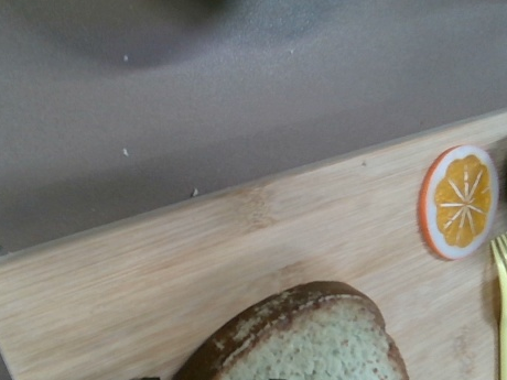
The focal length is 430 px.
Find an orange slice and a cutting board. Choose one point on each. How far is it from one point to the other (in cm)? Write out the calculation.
Orange slice: pixel (461, 186), depth ≈ 21.3 cm
Cutting board: pixel (94, 310), depth ≈ 14.6 cm
Gap in the image plane ≈ 16.9 cm
Depth gap = 21.3 - 14.6 = 6.7 cm
Straight-line distance = √(gap in the image plane² + depth gap²) = √(16.9² + 6.7²) = 18.2 cm
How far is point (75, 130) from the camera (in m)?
0.148
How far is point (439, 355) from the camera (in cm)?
23.4
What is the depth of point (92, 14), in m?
0.144
